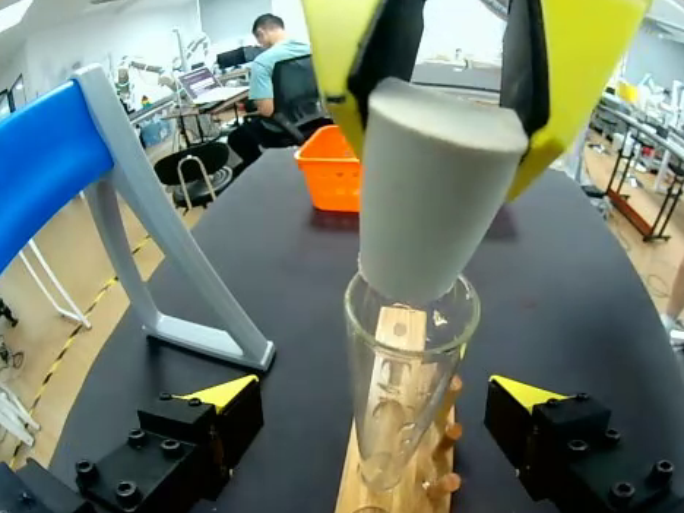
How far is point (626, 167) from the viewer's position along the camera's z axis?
1633mm

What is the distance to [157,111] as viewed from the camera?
2.29m

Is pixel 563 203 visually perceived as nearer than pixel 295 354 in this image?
No

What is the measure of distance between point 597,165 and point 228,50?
238.69 inches

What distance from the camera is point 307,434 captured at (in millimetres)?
215

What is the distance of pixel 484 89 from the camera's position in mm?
1359

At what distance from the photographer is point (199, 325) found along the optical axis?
0.965ft

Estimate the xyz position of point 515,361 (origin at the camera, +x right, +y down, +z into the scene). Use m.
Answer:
(0.157, 0.097, 0.241)

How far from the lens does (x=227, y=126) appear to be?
2.67 meters

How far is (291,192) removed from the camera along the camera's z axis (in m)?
0.51

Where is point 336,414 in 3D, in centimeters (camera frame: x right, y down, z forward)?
(-0.6, 12.6, 22.7)

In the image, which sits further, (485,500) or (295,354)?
(295,354)

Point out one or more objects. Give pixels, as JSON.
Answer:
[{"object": "pale tapered stopper", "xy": [426, 209]}, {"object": "clear test tube", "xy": [405, 385]}]

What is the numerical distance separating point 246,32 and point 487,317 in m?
6.07

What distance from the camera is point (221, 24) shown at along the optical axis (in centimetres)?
425.0

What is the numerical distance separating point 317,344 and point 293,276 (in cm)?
9.8

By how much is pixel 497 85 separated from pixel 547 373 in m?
1.83

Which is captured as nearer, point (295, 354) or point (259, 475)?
point (259, 475)
